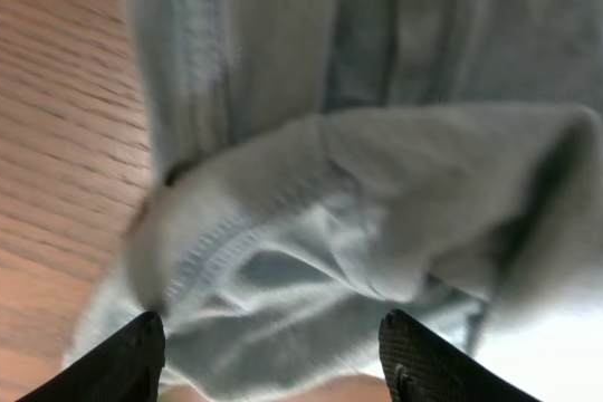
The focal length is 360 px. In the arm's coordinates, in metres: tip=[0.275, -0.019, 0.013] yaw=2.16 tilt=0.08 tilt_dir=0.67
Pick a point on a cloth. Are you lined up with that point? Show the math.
Cloth: pixel (275, 252)
Spot straight below the gripper: (268, 299)
Gap right in the picture ≈ 0.002 m
Gap up in the picture ≈ 0.016 m
Picture right, in the arm's axes = (cos(yaw), sin(yaw)) = (cos(2.16), sin(2.16)) = (-0.556, 0.831)
Picture up, in the arm's axes = (-sin(yaw), cos(yaw)) = (-0.831, -0.556)
Move = gap right × picture right + gap up × picture up = 0.002 × (-0.556, 0.831) + 0.016 × (-0.831, -0.556) = (-0.014, -0.007) m
Target = tip + move = (0.275, -0.019) + (-0.014, -0.007) = (0.261, -0.026) m
Length of the move = √((-0.014)² + (-0.007)²) = 0.016 m
Lined up (within 0.02 m)? 0.016 < 0.02, so yes
